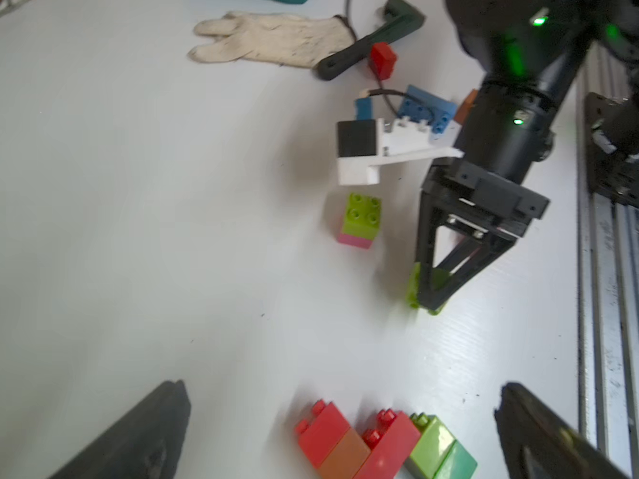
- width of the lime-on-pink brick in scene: 33 mm.
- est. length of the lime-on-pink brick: 48 mm.
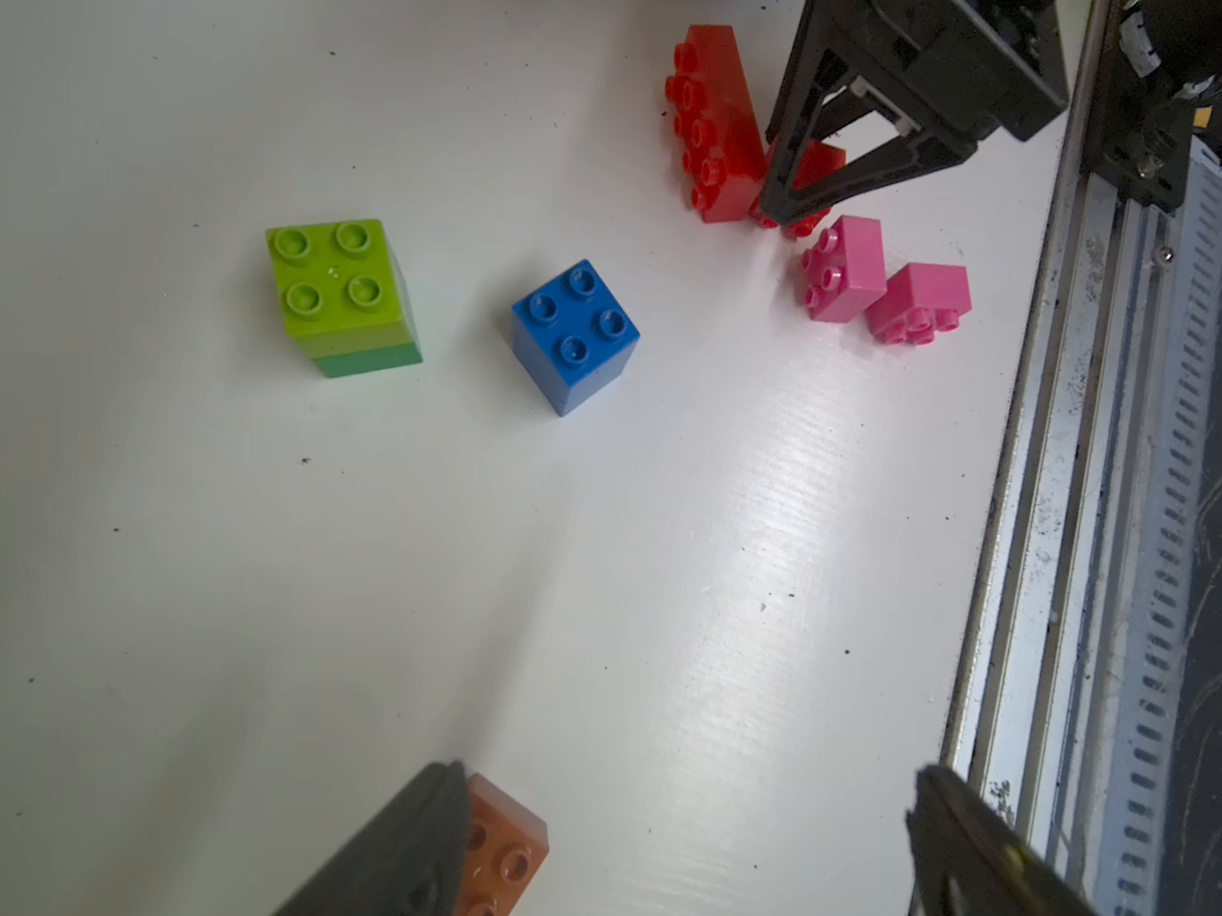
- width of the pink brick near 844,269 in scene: 36 mm.
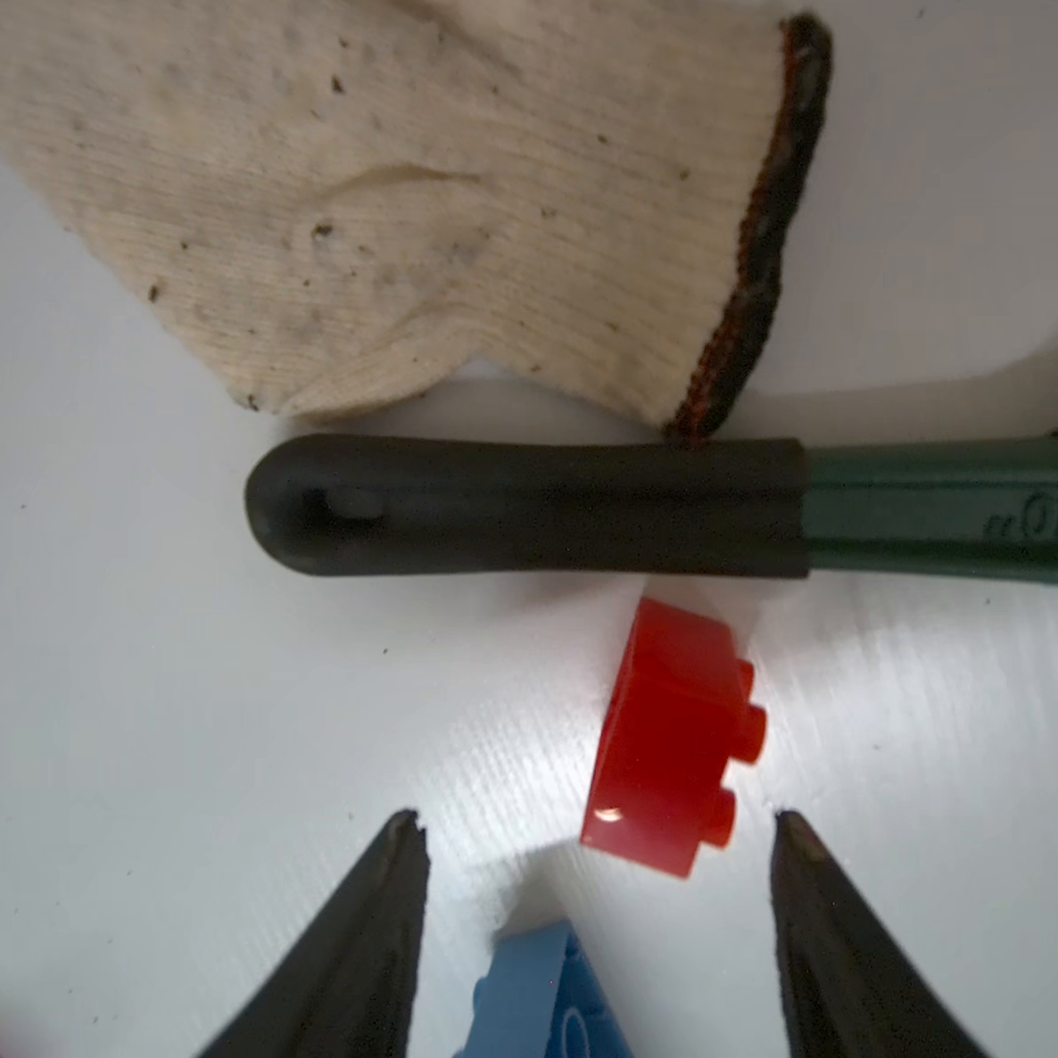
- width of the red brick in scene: 27 mm.
